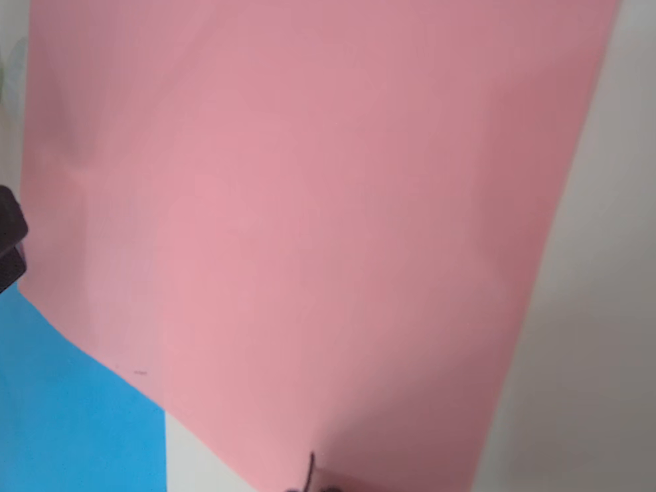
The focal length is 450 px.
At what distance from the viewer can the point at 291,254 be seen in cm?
10.0

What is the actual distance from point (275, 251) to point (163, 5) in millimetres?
71

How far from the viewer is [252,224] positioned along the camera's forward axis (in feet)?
0.344

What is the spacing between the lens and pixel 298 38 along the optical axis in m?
0.094

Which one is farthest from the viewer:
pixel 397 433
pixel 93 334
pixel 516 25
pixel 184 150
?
pixel 93 334

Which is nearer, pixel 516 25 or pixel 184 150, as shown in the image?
pixel 516 25

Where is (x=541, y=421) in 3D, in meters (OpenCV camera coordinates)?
(0.037, 0.028, 0.078)

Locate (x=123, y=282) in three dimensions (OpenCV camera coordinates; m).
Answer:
(-0.065, 0.011, 0.139)

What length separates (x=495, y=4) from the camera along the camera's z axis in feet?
0.232

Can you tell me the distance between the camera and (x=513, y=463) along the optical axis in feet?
0.269

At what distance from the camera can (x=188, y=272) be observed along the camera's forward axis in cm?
12.0

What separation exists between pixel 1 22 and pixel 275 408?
19.8 cm

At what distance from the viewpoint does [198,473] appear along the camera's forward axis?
128 millimetres

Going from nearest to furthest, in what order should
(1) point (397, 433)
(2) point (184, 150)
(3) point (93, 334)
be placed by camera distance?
1. (1) point (397, 433)
2. (2) point (184, 150)
3. (3) point (93, 334)

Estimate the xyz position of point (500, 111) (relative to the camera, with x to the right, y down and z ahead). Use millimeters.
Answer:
(27, -20, 72)

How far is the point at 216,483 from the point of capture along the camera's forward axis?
0.408 ft

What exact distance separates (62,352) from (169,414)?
0.066m

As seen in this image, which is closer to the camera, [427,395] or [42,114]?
[427,395]

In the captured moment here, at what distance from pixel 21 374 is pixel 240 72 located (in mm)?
172

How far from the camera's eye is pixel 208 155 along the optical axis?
111 mm

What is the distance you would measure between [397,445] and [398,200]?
4.8 centimetres

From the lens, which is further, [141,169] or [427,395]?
[141,169]
